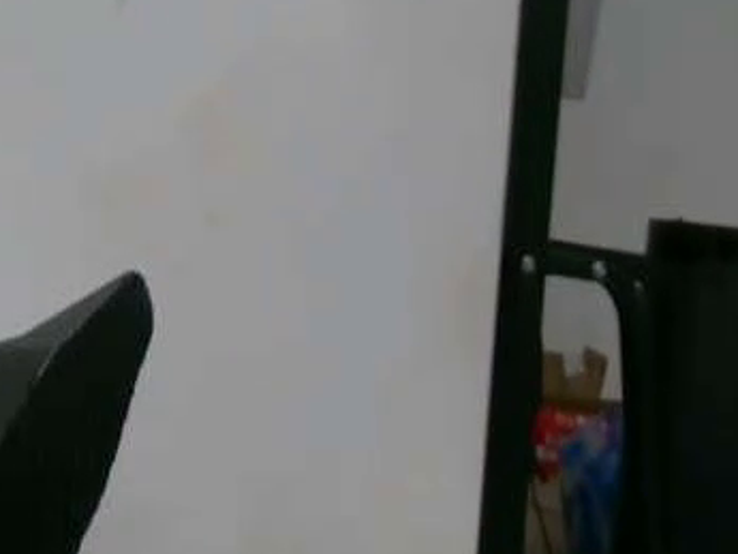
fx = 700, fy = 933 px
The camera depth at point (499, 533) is 48.1 centimetres.
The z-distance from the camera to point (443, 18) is 45.6 centimetres.
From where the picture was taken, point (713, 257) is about 99.7 centimetres away.
